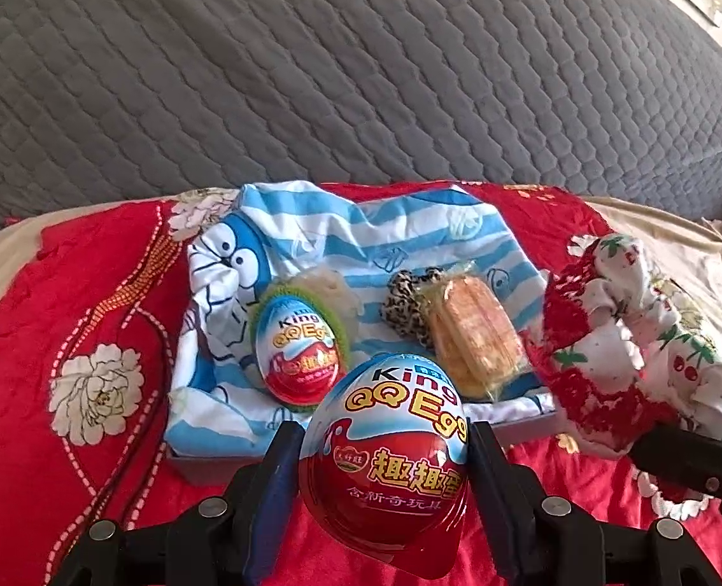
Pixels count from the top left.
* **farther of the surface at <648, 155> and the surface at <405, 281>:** the surface at <648, 155>
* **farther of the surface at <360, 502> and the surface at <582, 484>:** the surface at <582, 484>
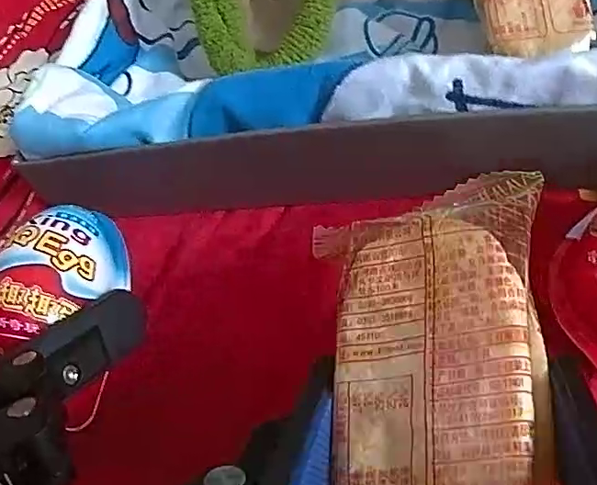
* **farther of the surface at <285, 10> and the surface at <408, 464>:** the surface at <285, 10>
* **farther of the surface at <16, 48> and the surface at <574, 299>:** the surface at <16, 48>
